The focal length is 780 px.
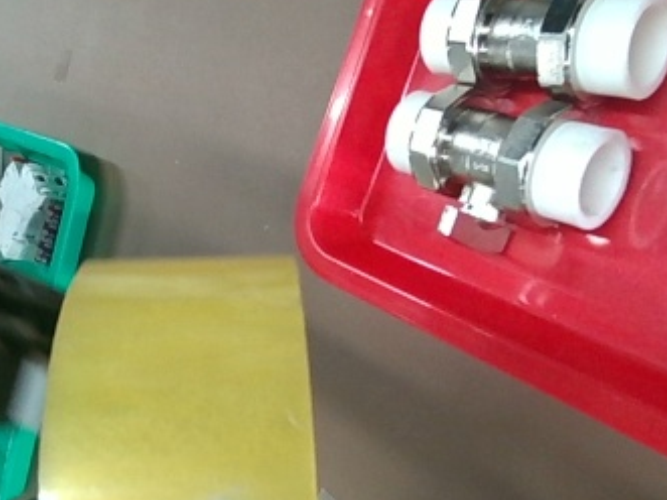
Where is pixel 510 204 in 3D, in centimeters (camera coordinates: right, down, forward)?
(7.3, -1.9, 33.4)

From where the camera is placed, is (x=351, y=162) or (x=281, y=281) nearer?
(x=281, y=281)

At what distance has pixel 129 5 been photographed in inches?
24.89

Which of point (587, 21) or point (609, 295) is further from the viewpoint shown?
point (609, 295)

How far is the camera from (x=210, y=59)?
1.804 ft

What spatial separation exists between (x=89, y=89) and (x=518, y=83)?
0.423 m

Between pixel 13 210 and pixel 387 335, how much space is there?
391 millimetres

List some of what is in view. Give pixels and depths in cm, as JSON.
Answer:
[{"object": "tape", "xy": [182, 490], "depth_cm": 12.6}]

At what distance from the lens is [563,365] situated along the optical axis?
12.90 inches

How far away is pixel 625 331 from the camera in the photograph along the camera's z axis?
13.18 inches

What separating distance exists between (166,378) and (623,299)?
25.1 cm

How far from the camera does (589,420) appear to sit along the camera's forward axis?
34.4 centimetres

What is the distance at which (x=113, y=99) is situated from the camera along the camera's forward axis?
2.072 ft

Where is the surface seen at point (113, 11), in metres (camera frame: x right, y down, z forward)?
(-0.187, -0.203, 0.649)

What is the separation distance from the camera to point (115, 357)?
138mm

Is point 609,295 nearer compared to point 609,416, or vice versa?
point 609,416

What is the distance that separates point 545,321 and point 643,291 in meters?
0.044

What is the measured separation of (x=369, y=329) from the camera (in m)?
0.427
